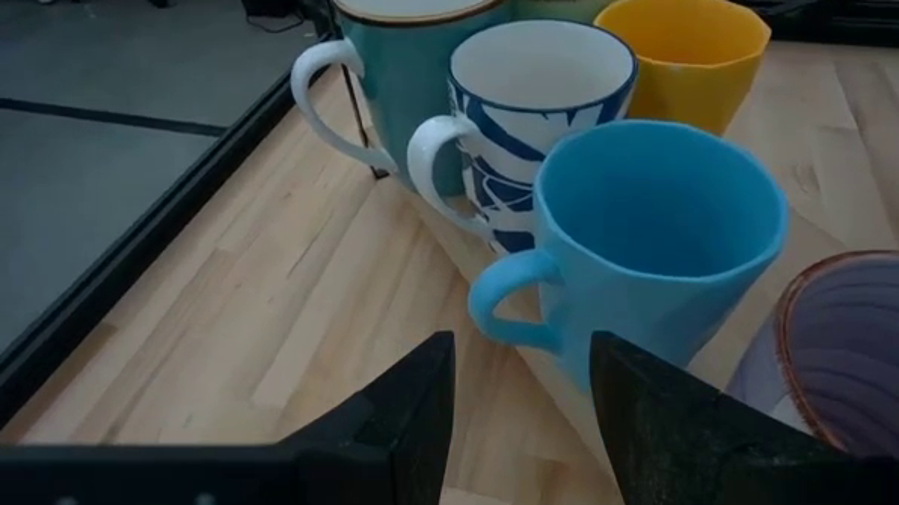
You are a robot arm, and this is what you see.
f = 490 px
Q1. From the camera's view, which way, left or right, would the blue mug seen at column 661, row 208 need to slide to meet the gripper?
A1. Left

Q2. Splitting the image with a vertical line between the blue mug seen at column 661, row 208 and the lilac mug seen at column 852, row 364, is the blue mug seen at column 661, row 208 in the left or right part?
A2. Left

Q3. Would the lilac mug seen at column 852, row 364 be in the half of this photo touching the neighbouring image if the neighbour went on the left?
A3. No

